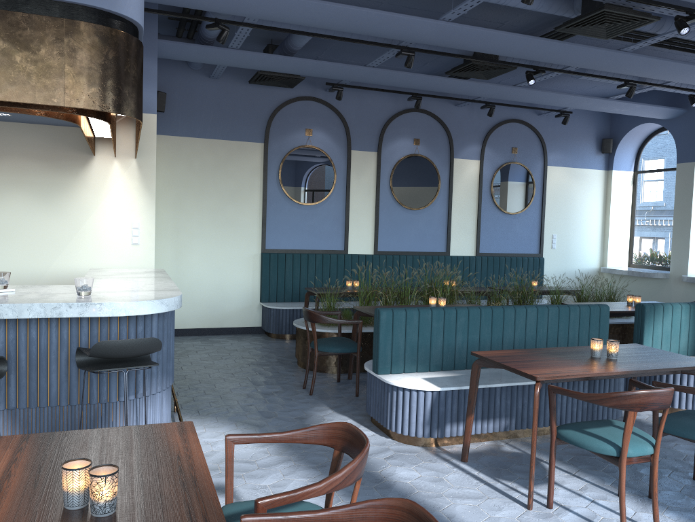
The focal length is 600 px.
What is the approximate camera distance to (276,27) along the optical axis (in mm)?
5898

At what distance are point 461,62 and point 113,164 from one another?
193 inches

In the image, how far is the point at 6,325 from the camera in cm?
339

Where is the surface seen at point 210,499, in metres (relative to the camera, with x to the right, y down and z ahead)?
(-0.40, 0.70, 1.76)

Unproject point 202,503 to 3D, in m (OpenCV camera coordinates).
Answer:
(-0.42, 0.70, 1.73)

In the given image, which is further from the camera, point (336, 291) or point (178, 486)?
point (336, 291)

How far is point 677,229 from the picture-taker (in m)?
9.19

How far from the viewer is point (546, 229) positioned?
33.3ft

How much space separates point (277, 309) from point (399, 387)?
401cm

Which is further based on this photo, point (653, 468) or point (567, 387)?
point (567, 387)

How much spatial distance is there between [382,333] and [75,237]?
3570 mm

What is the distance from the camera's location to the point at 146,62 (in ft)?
20.7

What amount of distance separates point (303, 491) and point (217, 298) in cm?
660

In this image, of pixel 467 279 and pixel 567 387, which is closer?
pixel 567 387

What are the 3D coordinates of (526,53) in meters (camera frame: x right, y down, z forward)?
(1.83, -2.12, 6.15)

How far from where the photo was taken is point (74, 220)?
618 cm

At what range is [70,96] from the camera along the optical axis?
3.49 metres

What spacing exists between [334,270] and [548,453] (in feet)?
16.3

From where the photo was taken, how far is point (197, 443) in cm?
220

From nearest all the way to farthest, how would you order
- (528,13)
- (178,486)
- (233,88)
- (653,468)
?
(178,486)
(653,468)
(528,13)
(233,88)

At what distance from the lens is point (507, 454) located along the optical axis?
424 centimetres

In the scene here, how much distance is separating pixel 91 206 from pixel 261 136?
9.37 feet

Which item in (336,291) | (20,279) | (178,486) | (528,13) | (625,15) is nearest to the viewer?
(178,486)
